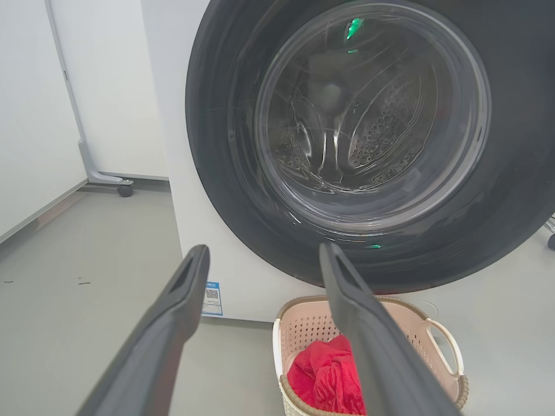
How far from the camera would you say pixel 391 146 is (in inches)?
16.95

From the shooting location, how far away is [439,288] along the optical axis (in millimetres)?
517

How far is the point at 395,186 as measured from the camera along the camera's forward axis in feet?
1.474

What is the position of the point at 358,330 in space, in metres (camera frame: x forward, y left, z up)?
(0.071, -0.020, -0.030)

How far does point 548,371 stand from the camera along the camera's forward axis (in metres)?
0.563

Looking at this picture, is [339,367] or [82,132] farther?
[82,132]

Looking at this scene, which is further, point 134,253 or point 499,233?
point 134,253

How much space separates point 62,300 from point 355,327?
2.581ft

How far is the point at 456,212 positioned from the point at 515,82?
6.69 inches

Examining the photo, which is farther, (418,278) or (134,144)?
(134,144)

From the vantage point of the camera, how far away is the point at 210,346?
1.843 ft

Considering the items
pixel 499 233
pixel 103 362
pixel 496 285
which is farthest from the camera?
pixel 496 285

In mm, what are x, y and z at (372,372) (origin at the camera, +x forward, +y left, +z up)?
(63, -20, -36)

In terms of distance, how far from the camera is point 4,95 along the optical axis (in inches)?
24.71

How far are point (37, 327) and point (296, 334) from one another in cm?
54.7

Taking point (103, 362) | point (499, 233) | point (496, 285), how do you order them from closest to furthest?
point (499, 233) < point (103, 362) < point (496, 285)

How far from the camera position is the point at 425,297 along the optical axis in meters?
0.530

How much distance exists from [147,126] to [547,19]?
2.979ft

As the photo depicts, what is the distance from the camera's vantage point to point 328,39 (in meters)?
0.354

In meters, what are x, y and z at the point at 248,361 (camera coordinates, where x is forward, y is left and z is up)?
(0.541, 0.054, -0.293)

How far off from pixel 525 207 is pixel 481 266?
0.084m

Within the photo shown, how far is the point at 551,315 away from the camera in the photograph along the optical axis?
695mm

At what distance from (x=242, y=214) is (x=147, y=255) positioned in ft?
1.601
